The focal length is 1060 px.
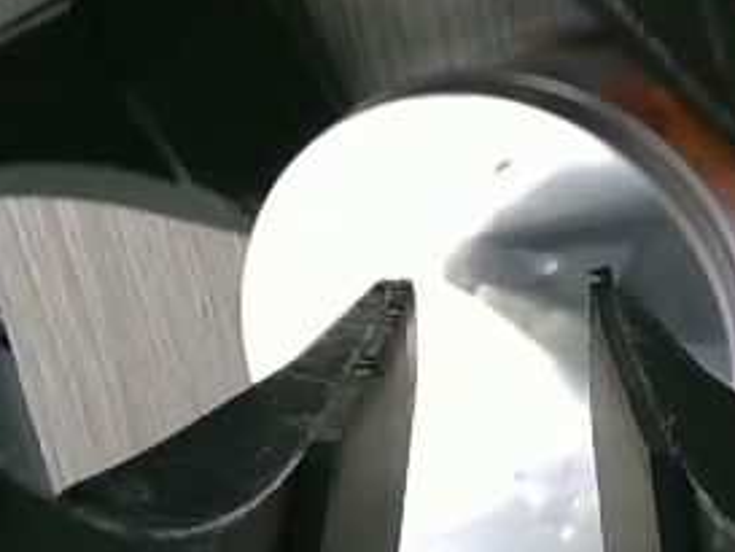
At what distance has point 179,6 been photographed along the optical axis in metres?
0.195

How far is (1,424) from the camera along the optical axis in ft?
1.083

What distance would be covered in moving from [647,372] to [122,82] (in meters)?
0.109

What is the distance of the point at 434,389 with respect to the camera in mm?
166

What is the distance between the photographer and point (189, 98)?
0.188 metres

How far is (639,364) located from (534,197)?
0.047m

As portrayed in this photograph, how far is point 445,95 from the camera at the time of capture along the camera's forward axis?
0.499 ft

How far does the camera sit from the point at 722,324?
0.144 m

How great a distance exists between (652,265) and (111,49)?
9.7 cm

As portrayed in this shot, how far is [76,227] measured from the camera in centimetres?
27.1

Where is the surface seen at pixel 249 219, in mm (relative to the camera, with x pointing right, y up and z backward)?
(-21, 10, -194)

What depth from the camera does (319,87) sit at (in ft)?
0.716

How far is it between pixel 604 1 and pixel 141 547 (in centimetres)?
11.1

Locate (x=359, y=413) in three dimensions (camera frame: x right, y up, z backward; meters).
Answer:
(0.000, -0.013, -0.101)

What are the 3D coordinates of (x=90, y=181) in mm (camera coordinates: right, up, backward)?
(-44, 15, -175)

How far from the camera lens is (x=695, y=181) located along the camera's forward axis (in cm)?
15.0
